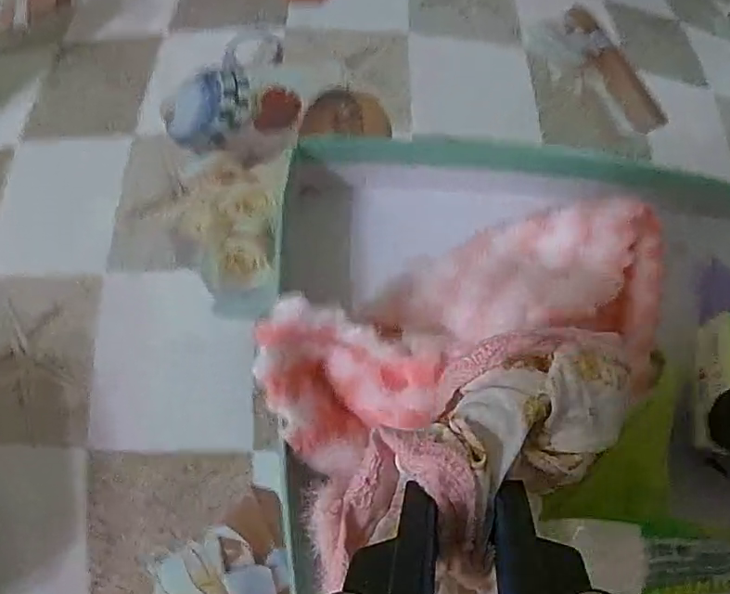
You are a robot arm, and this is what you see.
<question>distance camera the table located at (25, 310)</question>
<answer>Its depth is about 19.8 cm.</answer>
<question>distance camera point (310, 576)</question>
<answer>Its depth is about 15.6 cm.</answer>
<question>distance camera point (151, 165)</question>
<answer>Its depth is about 22.7 cm.</answer>
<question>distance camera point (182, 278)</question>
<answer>Its depth is about 20.9 cm.</answer>
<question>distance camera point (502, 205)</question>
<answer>Its depth is about 22.8 cm.</answer>
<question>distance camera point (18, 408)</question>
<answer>Its depth is about 18.3 cm.</answer>
